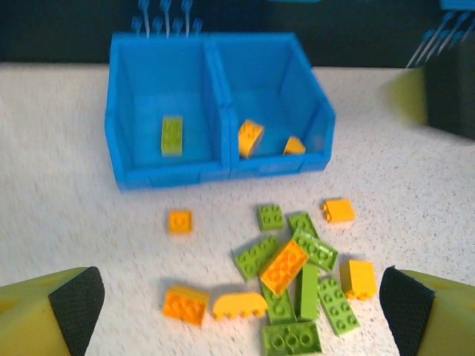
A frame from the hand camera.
- If the green lego near x=342, y=318 tows the lime green brick near x=172, y=125 behind it, which way is the pair heading in the image, right or left?
- Right
- If someone meant to list the green lego near x=342, y=318 and the orange square brick near x=180, y=222 from left to right but mistakenly went right to left, which would they name first, the green lego near x=342, y=318 or the orange square brick near x=180, y=222?
- The green lego
- Cropping in from just one edge, from which edge, top or bottom, would the green lego near x=342, y=318 survive longer than the lime green brick near x=172, y=125?
- Top
- Rejecting the object shown lower in the frame, which of the lime green brick near x=172, y=125 or the orange square brick near x=180, y=222 would be chosen?
- The lime green brick
